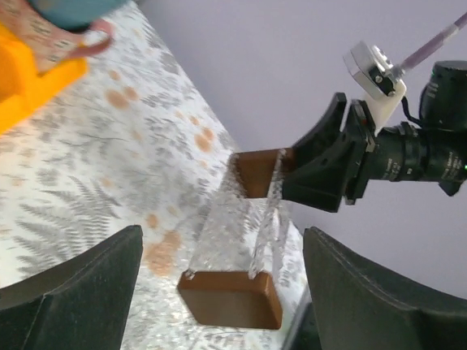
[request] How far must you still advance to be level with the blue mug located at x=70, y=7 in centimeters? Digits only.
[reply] 27.5
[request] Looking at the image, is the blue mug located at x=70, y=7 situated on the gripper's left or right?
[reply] left
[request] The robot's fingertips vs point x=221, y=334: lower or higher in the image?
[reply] Higher.
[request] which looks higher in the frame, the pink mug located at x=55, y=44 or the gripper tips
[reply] The pink mug located at x=55, y=44.
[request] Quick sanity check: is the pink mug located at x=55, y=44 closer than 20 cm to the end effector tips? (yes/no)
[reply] No.
